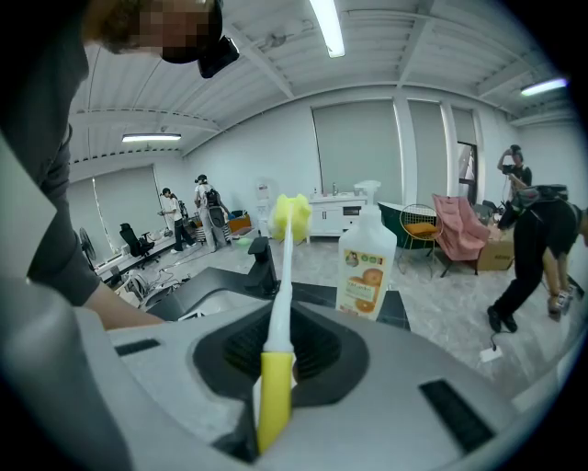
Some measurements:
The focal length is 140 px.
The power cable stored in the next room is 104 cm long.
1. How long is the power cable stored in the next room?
104 cm
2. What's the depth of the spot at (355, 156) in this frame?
approximately 2.20 metres
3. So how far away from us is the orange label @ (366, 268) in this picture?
approximately 0.21 metres
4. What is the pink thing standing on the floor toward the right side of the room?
It is a pink upholstered armchair.
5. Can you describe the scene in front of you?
You are in a bright room with white walls, a grey floor and long ceiling lights, and several people are around the room. Close to you are a tool with a yellow handle and a yellow head, and a white bottle with fruit pictured on its label. Further back there are chairs, a white cabinet and windows with their blinds down.
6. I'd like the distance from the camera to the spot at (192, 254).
approximately 2.78 metres
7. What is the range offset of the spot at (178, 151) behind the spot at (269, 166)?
approximately 0.52 metres
